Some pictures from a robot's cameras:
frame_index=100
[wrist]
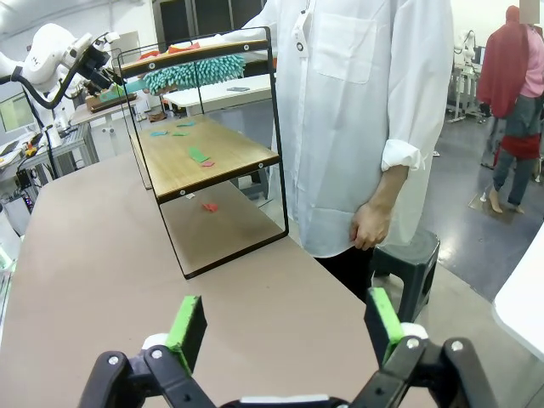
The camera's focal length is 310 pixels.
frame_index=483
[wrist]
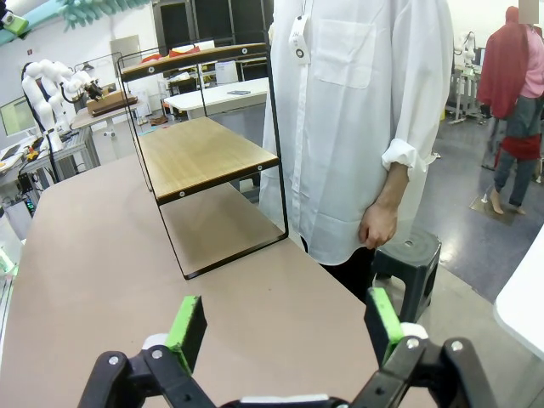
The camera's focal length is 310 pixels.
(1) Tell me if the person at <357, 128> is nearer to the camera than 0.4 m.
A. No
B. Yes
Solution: A
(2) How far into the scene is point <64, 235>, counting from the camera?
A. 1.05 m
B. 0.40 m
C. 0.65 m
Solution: C
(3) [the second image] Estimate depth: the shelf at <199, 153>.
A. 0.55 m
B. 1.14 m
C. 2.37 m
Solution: A
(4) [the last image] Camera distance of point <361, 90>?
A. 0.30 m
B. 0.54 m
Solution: B
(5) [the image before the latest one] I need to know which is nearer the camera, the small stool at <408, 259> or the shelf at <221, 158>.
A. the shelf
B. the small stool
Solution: A
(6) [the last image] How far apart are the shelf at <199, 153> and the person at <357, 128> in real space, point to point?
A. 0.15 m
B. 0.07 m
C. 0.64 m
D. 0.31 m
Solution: D
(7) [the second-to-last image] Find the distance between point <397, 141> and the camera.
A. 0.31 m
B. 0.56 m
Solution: B
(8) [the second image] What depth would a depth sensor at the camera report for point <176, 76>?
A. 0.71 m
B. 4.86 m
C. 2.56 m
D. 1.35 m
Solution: B
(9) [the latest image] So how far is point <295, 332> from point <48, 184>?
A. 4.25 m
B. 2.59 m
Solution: B
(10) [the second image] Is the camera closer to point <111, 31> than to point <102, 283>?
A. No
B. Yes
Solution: A
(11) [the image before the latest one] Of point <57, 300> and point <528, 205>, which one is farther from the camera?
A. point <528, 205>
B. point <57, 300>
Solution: A
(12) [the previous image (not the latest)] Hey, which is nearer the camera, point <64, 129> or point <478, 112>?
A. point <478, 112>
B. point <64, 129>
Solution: B
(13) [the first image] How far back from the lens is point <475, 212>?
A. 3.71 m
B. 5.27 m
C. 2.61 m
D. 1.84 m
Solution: D
